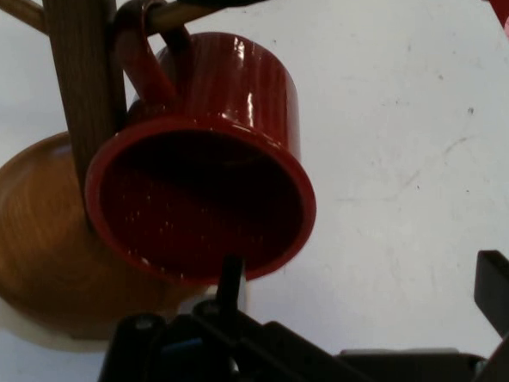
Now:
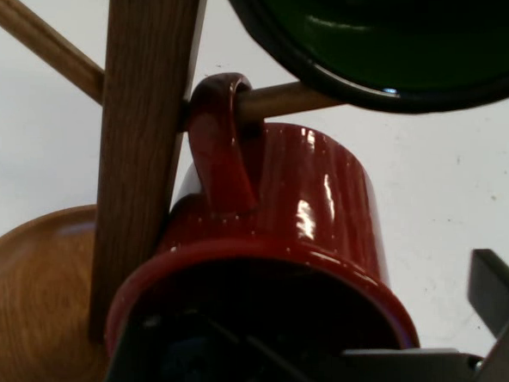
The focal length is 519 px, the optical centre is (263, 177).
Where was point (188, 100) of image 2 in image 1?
[111, 22]
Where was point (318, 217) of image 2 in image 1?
[226, 97]
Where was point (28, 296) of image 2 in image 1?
[36, 204]
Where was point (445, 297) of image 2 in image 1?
[389, 166]
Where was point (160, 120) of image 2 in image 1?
[92, 41]
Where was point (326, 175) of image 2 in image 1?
[237, 67]
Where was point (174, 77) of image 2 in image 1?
[94, 6]
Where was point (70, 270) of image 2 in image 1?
[66, 181]
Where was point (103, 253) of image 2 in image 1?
[79, 155]
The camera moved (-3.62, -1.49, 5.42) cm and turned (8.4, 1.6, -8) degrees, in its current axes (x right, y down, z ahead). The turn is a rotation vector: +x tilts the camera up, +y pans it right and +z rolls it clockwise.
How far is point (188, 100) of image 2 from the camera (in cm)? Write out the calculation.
Same point in image 1: (111, 22)
Lens distortion: small
Corrected for the turn = (111, 22) rotated by (-8.4, -1.6, 8) degrees = (118, 81)
Shift in x = 118 − 188 = -70 px
Pixels from centre = 118 − 263 = -145 px
Depth = (focal length × move right − pixels from centre × move ahead) ÷ shift = (519 × (-3.62) − (-145) × 5.42) ÷ (-70) = (-1878.78 − (-785.9)) ÷ (-70) = -1092.88 ÷ (-70) = 15.6 cm
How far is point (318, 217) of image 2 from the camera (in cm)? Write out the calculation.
Same point in image 1: (226, 97)
Lens distortion: small
Corrected for the turn = (226, 97) rotated by (-8.4, -1.6, 8) degrees = (218, 168)
Shift in x = 218 − 318 = -100 px
Pixels from centre = 218 − 263 = -45 px
Depth = (focal length × move right − pixels from centre × move ahead) ÷ shift = (519 × (-3.62) − (-45) × 5.42) ÷ (-100) = (-1878.78 − (-243.9)) ÷ (-100) = -1634.88 ÷ (-100) = 16.3 cm
